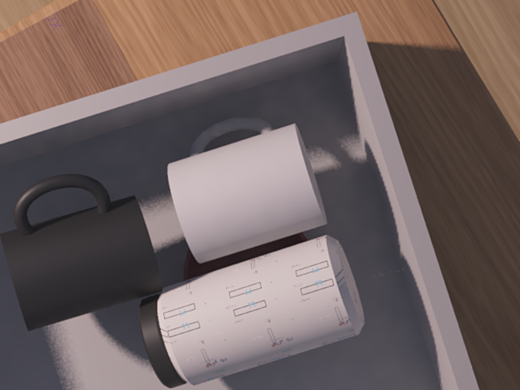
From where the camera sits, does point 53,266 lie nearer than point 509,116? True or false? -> True.
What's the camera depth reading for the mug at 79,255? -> 96.5 cm.
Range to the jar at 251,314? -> 96.6 cm.
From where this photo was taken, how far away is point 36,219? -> 107.8 cm.
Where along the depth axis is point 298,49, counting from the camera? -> 96.7 cm.
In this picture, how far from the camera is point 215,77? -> 97.3 cm.
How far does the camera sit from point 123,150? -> 108.1 cm.
